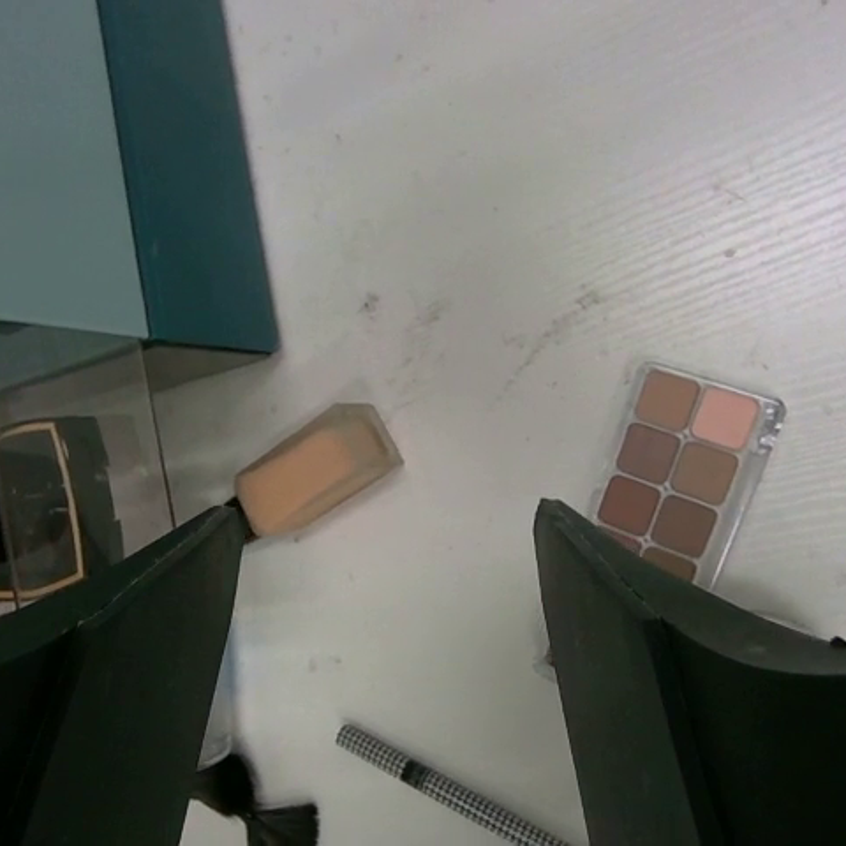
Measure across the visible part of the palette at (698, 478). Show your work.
True size: about 5.0 cm
Edges: (615, 451), (751, 496)
Apparent size = sqrt((751 - 615)^2 + (496 - 451)^2) = 143 px
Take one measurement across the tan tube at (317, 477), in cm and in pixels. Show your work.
True size: about 3.7 cm
Edges: (291, 436), (337, 507)
Apparent size = sqrt((337 - 291)^2 + (507 - 436)^2) = 85 px
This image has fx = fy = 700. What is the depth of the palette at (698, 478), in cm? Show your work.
Depth = focal length * true size / apparent size = 700 * 5.0 / 143 = 24.5 cm
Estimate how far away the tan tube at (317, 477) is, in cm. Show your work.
Depth = focal length * true size / apparent size = 700 * 3.7 / 85 = 30.5 cm
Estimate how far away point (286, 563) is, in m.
0.34
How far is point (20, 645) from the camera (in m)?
0.08
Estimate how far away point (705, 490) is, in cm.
25.2
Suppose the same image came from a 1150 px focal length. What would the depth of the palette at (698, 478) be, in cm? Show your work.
Depth = focal length * true size / apparent size = 1150 * 5.0 / 143 = 40.2 cm
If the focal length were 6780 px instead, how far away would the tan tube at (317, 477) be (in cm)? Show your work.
Depth = focal length * true size / apparent size = 6780 * 3.7 / 85 = 295.1 cm
